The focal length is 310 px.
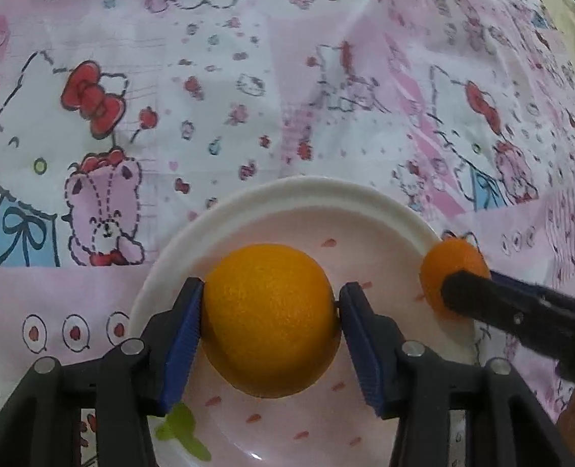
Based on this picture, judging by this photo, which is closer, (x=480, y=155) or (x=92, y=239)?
(x=92, y=239)

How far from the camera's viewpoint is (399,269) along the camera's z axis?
18.5cm

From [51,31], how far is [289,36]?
6.61 inches

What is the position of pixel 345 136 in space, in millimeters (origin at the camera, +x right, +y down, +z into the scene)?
(39, -63, 195)

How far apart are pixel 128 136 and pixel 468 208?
0.24m

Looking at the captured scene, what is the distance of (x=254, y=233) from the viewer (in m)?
0.16

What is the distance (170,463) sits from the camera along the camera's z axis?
0.11 meters

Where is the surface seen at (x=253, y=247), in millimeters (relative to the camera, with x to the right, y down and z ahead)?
(-13, 6, 123)

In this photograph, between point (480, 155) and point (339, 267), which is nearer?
point (339, 267)

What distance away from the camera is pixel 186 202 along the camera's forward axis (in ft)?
0.51

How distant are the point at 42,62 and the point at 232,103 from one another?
13.2 centimetres

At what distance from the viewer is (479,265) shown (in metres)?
0.13

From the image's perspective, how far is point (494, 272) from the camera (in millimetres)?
154

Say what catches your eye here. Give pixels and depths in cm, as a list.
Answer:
- plate [295,198]: 16.5 cm

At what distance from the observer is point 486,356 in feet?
0.62

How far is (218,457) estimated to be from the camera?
131mm

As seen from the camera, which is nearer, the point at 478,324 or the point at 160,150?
the point at 160,150

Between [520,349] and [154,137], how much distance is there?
0.33 m
